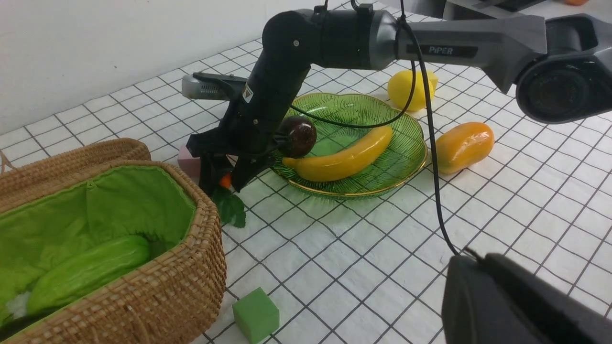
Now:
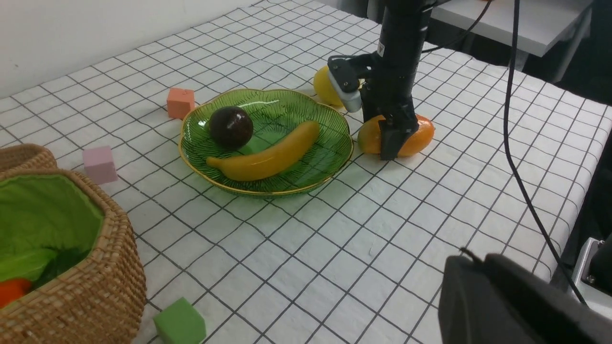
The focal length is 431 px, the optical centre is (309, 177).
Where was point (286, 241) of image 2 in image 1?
[357, 242]
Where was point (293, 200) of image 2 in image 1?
[364, 202]
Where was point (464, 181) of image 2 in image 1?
[544, 193]
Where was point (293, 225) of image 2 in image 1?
[363, 227]
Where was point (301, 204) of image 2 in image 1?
[372, 207]
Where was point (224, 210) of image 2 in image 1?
[297, 208]
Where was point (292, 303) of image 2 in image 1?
[362, 303]
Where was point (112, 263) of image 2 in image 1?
[202, 249]
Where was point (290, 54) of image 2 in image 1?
hidden
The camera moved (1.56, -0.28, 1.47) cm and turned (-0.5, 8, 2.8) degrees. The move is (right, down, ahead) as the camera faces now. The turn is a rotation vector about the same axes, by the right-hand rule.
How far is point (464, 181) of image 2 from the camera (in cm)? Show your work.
In image 1: (544, 193)
Lens distortion: small
With the camera's turn undone = (544, 193) rotated by (0.5, -8, -2.8) degrees = (471, 179)
Shift in x = 471 − 464 = 7 px, too small to triangulate
Estimated depth ≈ 65.5 cm
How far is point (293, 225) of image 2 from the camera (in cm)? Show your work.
In image 1: (363, 227)
Lens distortion: small
With the camera's turn undone = (363, 227) rotated by (0.5, -8, -2.8) degrees = (305, 222)
Shift in x = 305 − 293 = 12 px
Pixels from centre = 305 − 309 = -4 px
Depth = (focal length × move right − pixels from centre × move ahead) / shift = (431 × 1.56 − (-4) × 1.47) / 12 = (672.36 − (-5.88)) / 12 = 678.24 / 12 = 56.5 cm
